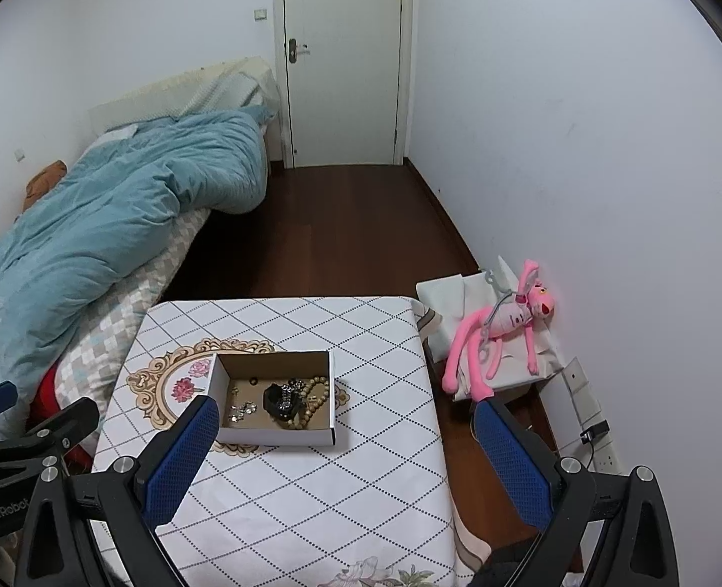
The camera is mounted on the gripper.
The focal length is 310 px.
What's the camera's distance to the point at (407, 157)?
Maybe 2.27 m.
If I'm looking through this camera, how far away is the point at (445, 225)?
Estimated at 1.63 m.
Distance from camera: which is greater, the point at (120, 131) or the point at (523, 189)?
It's the point at (120, 131).
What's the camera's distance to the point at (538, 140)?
Depth: 0.74 m.
